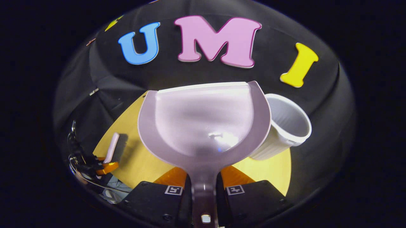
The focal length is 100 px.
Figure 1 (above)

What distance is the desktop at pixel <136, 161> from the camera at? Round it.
0.36 metres

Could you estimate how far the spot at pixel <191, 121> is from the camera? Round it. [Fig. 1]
0.17 metres

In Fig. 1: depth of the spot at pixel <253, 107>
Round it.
0.16 metres

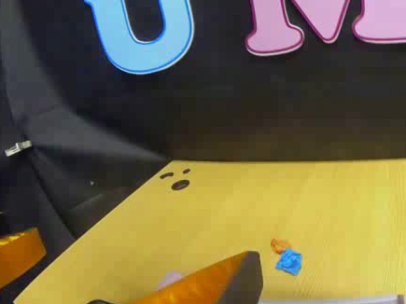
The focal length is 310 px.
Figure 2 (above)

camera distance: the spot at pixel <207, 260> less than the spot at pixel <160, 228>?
yes

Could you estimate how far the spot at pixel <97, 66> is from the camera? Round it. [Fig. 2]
0.83 metres

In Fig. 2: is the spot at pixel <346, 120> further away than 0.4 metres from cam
yes

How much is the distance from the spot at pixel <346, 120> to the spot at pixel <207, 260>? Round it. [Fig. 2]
0.46 metres

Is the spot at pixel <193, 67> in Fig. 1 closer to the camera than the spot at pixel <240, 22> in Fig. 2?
yes

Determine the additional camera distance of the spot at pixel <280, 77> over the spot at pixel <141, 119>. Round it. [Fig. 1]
0.14 metres

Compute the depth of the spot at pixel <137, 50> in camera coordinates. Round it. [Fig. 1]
0.26 metres

